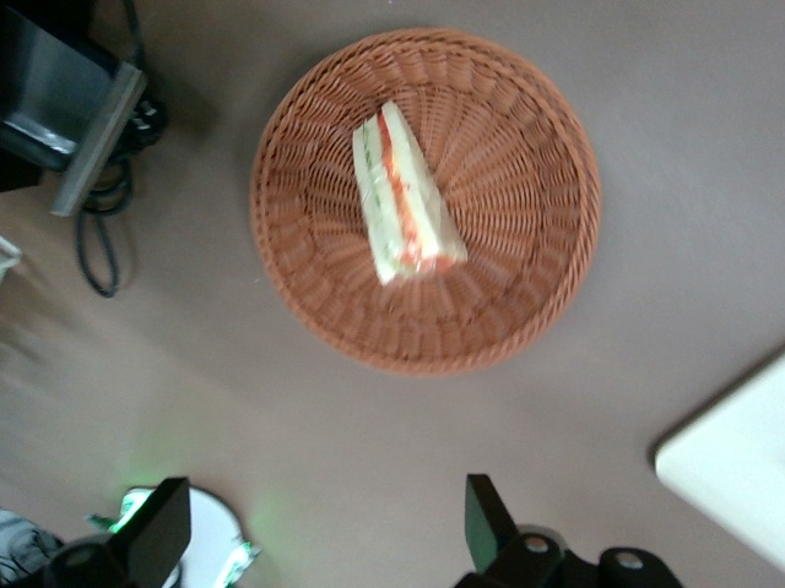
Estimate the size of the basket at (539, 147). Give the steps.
Actual size ≈ 29.1 cm
Edge pixels: (250, 200), (599, 200)
Size in the image = 599 − 250 = 349 px
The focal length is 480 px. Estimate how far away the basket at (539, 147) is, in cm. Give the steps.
Depth = focal length × actual size ÷ size in the image = 480 × 29.1 ÷ 349 = 40.0 cm
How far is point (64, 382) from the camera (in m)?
0.601
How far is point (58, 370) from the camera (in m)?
0.595
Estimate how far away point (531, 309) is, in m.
0.431
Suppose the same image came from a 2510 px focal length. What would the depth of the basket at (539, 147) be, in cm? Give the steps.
Depth = focal length × actual size ÷ size in the image = 2510 × 29.1 ÷ 349 = 209.3 cm
